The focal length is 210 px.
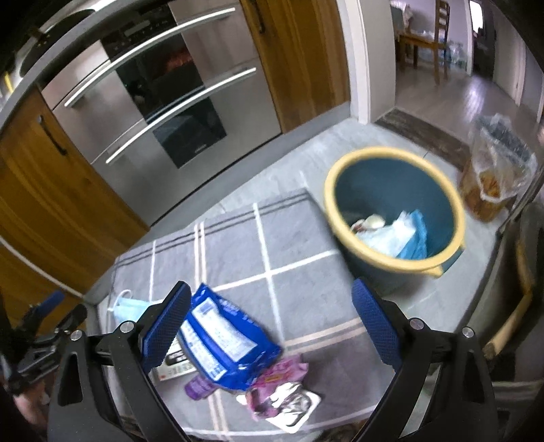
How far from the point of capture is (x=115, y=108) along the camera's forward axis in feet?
1.173

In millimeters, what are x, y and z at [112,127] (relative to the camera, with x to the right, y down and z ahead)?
(-414, -253, 383)

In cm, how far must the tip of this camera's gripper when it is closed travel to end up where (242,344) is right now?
14.5

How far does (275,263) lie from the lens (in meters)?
0.324

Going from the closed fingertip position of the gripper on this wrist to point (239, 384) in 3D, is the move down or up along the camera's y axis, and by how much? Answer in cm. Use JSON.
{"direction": "down", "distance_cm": 15.3}

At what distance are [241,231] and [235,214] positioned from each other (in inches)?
1.81

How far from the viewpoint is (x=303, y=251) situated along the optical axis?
1.057ft

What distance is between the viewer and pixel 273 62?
529 mm

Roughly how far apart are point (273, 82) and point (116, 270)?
0.726 meters

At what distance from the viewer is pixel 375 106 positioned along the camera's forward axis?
789mm

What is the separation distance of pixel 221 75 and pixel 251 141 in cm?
26.6

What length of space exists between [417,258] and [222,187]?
65.2cm

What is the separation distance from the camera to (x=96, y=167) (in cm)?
40.8

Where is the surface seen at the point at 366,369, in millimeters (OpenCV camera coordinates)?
(121, 186, 202)

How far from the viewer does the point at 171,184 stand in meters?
0.608

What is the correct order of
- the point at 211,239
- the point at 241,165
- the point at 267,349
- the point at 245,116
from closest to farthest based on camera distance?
the point at 267,349 < the point at 211,239 < the point at 245,116 < the point at 241,165

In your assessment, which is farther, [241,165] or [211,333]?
[241,165]

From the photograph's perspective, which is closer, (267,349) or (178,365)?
(267,349)

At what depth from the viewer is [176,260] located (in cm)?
37.8

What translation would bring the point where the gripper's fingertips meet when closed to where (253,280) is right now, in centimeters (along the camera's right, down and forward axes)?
(-2.9, 5.0, 18.9)

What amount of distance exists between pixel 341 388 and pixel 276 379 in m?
0.092

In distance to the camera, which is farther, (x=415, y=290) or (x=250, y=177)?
(x=250, y=177)

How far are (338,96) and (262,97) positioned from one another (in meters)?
0.405

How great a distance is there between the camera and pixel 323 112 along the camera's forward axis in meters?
0.791

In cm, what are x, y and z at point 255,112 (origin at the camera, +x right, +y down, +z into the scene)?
(-5.5, -37.4, 62.3)

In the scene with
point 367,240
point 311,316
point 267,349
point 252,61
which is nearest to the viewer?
point 267,349

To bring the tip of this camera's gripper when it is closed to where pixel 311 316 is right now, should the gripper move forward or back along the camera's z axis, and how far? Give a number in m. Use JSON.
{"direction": "forward", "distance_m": 0.135}
